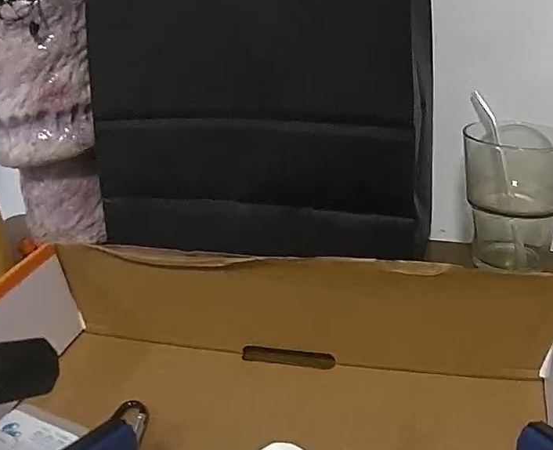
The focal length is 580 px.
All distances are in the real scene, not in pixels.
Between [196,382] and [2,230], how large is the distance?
273 millimetres

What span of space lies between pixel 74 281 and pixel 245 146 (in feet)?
0.496

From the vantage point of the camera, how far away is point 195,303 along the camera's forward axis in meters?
0.355

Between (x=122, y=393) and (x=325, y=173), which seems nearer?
(x=122, y=393)

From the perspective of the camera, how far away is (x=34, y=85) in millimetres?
454

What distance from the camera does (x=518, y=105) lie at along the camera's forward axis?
436 millimetres

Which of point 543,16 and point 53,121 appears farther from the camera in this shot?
point 53,121

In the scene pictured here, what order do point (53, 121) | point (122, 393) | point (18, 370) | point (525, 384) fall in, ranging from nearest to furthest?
point (18, 370) → point (525, 384) → point (122, 393) → point (53, 121)

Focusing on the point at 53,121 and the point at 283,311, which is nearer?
the point at 283,311

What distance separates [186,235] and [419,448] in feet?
0.827

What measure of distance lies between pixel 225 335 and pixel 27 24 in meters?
0.305

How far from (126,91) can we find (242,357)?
8.60 inches

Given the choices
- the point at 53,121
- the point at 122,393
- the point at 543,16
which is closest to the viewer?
the point at 122,393

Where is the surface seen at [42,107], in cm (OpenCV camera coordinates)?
(-19.8, -10.3, 46.1)

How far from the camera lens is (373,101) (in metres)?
0.359

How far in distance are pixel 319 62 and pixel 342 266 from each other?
0.453ft

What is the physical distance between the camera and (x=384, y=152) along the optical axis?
36.9 cm

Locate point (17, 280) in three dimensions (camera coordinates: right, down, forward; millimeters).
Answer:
(-163, 31, 339)

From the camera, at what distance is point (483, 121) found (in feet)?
1.464

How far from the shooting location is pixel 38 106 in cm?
45.9

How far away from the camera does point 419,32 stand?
357mm

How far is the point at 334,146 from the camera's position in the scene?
383mm

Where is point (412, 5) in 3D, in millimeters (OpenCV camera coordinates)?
(78, -133, 325)
